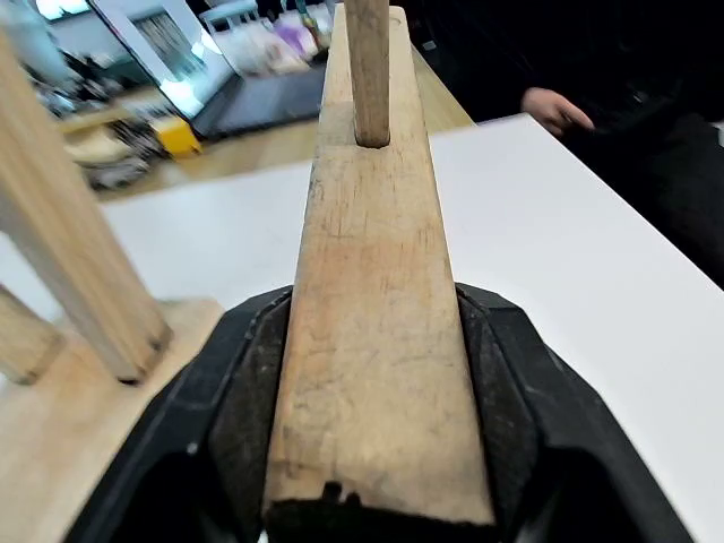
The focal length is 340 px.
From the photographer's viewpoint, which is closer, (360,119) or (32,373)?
(360,119)

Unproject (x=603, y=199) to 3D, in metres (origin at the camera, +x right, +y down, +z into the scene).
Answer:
(0.197, -0.069, 0.290)

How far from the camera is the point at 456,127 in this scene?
0.497 m

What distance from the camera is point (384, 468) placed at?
0.206ft

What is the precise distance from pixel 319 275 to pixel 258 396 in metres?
0.034

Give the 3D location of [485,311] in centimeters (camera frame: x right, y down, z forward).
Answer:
(2.5, 0.6, 7.4)

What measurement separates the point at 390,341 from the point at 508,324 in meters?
0.025

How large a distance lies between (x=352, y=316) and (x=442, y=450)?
3.4 centimetres

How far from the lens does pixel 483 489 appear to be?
0.201 ft

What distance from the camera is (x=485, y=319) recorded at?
0.234ft

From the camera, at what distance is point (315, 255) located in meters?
0.093

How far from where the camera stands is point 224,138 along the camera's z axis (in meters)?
0.601

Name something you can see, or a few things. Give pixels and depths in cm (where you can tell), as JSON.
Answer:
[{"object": "held leg", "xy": [373, 341], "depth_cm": 7.8}, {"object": "round rung", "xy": [368, 68]}]

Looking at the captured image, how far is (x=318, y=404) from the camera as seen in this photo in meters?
0.070

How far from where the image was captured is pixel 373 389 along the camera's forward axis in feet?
0.234

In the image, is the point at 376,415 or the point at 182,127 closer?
the point at 376,415

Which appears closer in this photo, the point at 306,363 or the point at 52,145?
the point at 306,363

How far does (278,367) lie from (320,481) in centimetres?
2.5
